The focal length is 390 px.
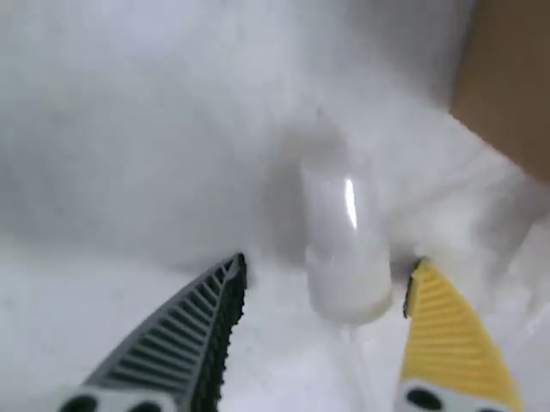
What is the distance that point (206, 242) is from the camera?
0.120m

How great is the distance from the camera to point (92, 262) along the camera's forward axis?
0.399ft

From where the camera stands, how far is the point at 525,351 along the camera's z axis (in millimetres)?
141

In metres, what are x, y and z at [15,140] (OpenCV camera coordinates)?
(-0.070, -0.018, 0.105)

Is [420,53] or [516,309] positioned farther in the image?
[516,309]

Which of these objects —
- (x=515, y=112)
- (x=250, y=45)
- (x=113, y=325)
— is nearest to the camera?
(x=515, y=112)

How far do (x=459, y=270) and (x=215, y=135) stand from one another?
0.290 feet

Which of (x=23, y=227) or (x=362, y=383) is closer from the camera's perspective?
(x=23, y=227)

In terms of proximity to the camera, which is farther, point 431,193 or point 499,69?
point 431,193

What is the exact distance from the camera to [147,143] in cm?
10.6

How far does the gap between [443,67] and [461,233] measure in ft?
0.166

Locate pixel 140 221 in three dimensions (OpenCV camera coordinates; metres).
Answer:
(-0.041, 0.005, 0.116)

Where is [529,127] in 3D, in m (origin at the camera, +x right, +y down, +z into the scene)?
(0.044, -0.014, 0.068)

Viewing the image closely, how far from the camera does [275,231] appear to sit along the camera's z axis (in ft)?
0.389

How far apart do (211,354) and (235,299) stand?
2.3 cm

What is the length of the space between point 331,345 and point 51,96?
117mm

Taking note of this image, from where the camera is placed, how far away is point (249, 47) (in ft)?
0.318

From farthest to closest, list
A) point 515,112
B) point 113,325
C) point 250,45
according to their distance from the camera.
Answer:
point 113,325 > point 250,45 > point 515,112

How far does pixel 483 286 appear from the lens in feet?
0.422

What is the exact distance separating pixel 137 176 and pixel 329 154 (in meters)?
0.055

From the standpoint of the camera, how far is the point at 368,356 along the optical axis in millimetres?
141

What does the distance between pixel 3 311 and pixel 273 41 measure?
0.122 meters

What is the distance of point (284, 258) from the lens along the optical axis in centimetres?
12.3
